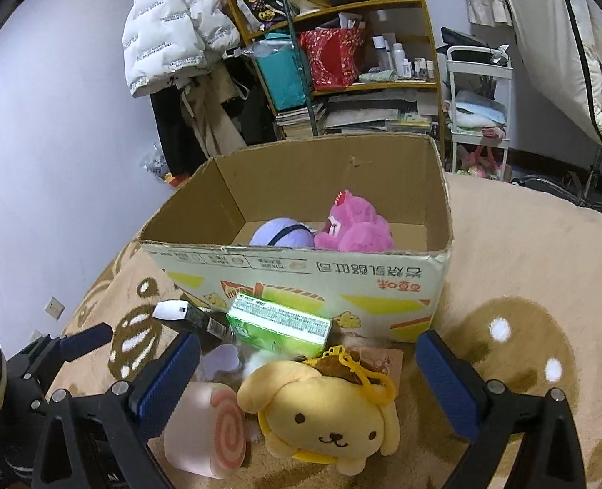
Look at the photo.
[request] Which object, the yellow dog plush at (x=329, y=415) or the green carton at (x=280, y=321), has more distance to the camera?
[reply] the green carton
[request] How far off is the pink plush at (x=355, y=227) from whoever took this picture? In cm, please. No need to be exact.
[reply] about 23 centimeters
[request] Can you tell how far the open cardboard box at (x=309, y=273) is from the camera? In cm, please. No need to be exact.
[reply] about 15 centimeters
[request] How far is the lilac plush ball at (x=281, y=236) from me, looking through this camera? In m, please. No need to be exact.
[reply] about 0.24 meters
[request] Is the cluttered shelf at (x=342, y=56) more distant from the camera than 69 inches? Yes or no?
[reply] no
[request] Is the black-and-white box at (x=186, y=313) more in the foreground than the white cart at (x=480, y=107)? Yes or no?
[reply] yes
